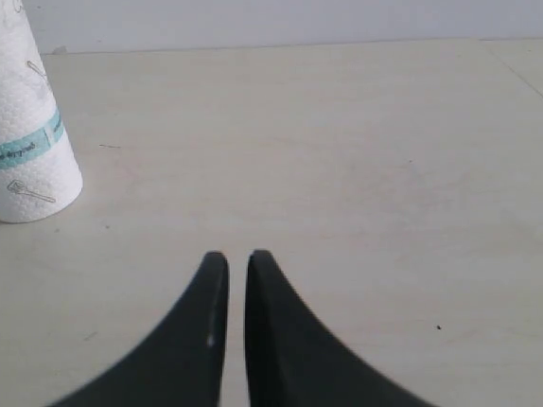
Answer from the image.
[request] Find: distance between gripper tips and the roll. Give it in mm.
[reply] 277 mm.
